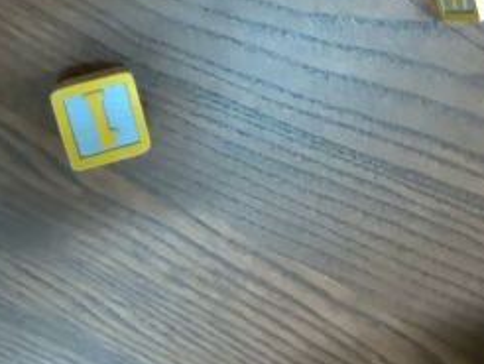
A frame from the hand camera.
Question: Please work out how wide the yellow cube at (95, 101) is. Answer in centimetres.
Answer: 3 cm

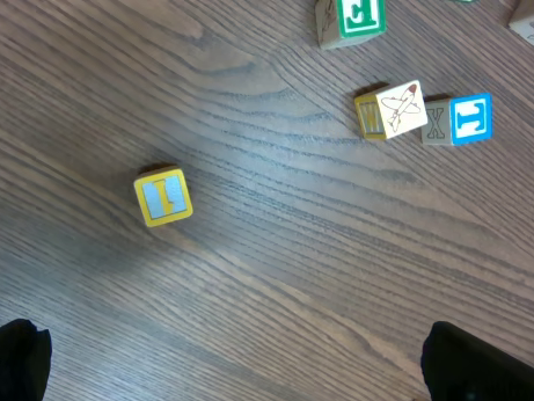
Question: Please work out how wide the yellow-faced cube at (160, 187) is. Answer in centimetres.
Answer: 3 cm

